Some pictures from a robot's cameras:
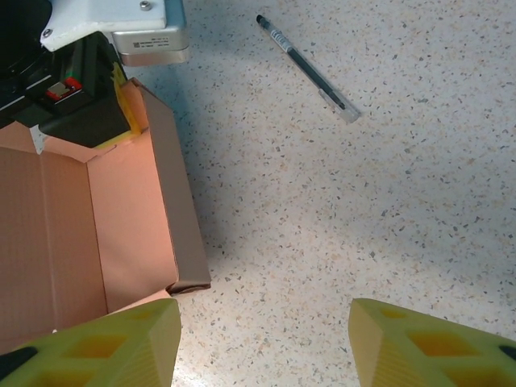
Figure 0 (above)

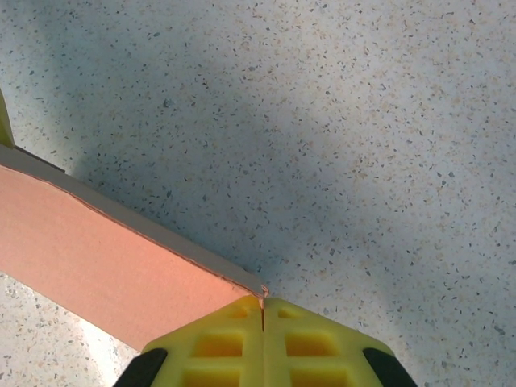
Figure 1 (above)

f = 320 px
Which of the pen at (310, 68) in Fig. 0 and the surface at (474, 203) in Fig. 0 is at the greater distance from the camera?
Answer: pen at (310, 68) in Fig. 0
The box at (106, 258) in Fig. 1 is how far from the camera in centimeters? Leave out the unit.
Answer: 11.6
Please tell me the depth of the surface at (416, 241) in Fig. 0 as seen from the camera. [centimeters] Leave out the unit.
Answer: 22.2
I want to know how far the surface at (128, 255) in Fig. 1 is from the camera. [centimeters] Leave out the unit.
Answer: 11.5
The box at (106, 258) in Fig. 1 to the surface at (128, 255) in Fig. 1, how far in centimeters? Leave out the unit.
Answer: 0.9
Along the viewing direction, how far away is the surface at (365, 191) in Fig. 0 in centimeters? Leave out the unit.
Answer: 24.0
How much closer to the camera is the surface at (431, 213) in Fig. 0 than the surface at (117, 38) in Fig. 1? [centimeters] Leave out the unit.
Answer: 3.4
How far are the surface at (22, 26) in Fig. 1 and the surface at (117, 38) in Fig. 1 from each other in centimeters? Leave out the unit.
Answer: 8.3
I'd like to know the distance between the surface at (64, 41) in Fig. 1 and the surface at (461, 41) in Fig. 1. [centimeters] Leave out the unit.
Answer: 32.4
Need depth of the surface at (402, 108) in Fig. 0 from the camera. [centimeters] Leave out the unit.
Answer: 25.0
